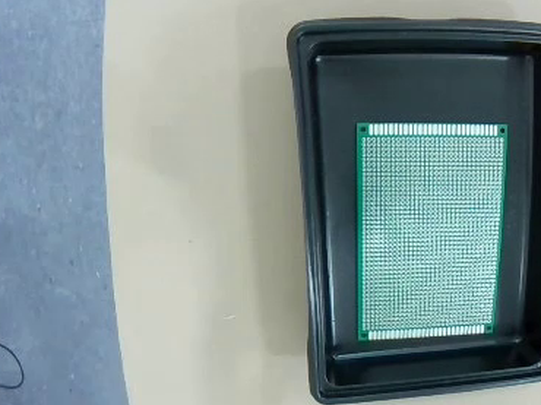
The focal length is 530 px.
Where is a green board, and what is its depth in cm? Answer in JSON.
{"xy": [432, 179], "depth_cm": 26.5}
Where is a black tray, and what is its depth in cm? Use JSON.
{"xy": [360, 69], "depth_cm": 24.3}
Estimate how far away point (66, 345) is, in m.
1.24
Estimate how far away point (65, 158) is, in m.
1.08
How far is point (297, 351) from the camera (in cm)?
29.6
